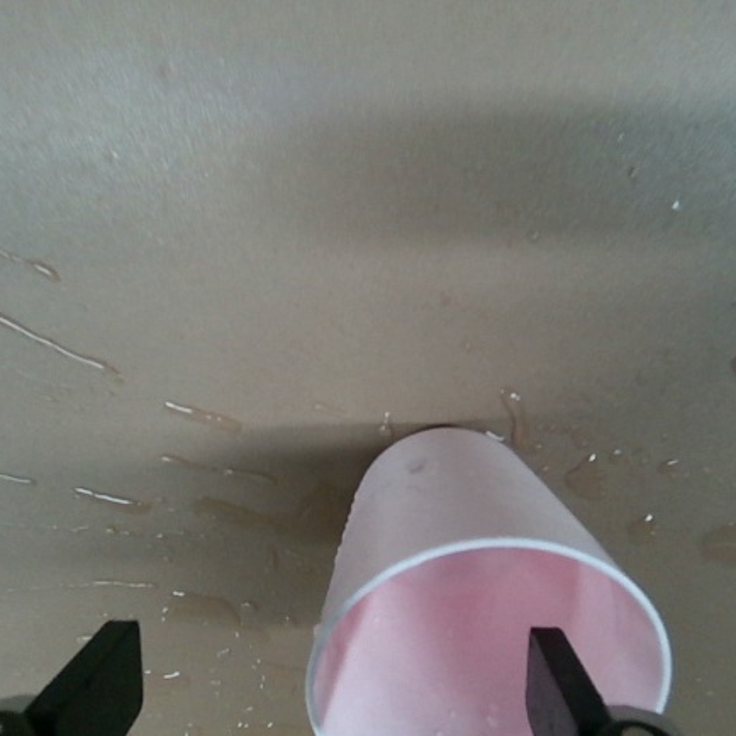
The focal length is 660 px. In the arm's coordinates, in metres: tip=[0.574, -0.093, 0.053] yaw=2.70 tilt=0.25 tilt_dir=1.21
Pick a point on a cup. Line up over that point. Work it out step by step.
Cup: pixel (418, 660)
Where the gripper would land: (335, 662)
Gap right in the image ~ 0.023 m
Gap up in the image ~ -0.018 m
Image right, in the arm's axes = (cos(yaw), sin(yaw)) = (cos(2.70), sin(2.70)) = (-0.904, 0.427)
Image up, in the arm's axes = (-sin(yaw), cos(yaw)) = (-0.427, -0.904)
Move = gap right * image right + gap up * image up = 0.023 * (-0.904, 0.427) + (-0.018) * (-0.427, -0.904) = (-0.013, 0.026) m
Target = tip + move = (0.574, -0.093) + (-0.013, 0.026) = (0.561, -0.067) m
Distance to move = sqrt((-0.013)**2 + 0.026**2) = 0.029 m
Lined up already (within 0.02 m)? 0.029 >= 0.02, so no
